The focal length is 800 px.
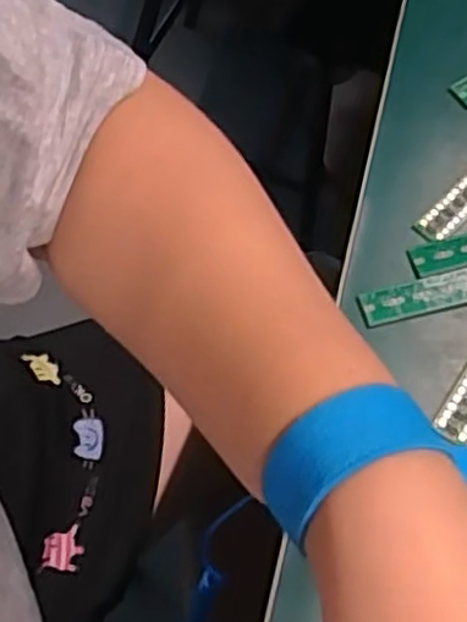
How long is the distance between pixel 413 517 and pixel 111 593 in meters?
0.447

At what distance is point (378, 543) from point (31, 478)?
15.08 inches

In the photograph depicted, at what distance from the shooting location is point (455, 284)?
39.4 centimetres

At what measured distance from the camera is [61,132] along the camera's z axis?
0.245 meters

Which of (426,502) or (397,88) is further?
(397,88)

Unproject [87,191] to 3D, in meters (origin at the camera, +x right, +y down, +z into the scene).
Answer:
(-0.047, -0.039, 0.258)

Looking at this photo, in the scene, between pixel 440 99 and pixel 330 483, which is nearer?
pixel 330 483

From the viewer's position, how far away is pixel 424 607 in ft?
0.496

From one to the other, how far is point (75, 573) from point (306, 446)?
1.270 feet

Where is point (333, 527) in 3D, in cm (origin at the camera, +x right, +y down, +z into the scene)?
(2.0, 4.4, 16.7)

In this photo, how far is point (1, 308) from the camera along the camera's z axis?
0.567 metres

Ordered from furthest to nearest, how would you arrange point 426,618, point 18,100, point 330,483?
1. point 18,100
2. point 330,483
3. point 426,618

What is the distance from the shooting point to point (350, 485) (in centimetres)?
16.9

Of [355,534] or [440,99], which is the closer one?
[355,534]

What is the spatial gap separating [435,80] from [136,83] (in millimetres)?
243

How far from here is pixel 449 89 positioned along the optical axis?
0.451 m

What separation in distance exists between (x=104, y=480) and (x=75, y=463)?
2.3 centimetres

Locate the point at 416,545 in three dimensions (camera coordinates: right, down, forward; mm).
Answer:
(36, 46, 160)

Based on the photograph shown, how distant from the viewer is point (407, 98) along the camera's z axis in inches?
17.43

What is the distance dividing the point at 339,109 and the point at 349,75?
9.2 cm

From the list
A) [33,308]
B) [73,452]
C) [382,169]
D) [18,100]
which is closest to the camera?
[18,100]

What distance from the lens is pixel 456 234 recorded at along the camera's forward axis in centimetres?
40.9

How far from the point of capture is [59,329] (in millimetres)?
573
